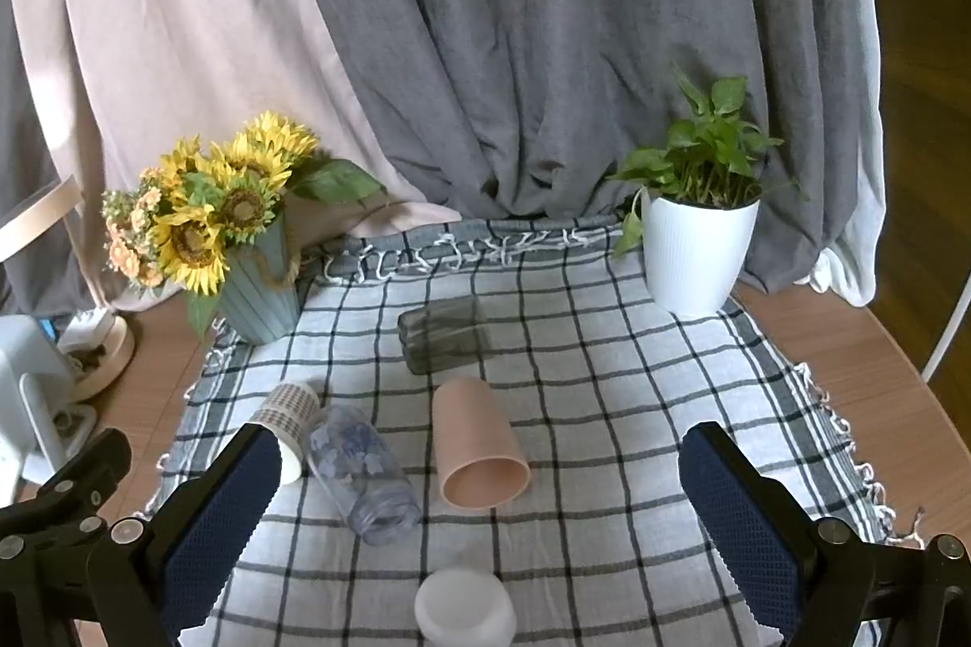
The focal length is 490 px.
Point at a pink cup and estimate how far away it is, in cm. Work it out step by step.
Position in the image: (496, 477)
Endpoints: (434, 451), (514, 434)
Span in the image = √((514 − 434)² + (451 − 434)²) = 82 px
True span ≈ 6.7 cm
Distance = focal length × true span / span in the image = 490 × 6.7 / 82 = 40.0 cm
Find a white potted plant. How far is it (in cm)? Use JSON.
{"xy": [694, 209], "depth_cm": 45.7}
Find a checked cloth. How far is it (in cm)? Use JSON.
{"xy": [637, 634], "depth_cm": 27.7}
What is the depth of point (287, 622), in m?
0.31
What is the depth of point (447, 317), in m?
0.57
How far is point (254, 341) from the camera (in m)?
0.60
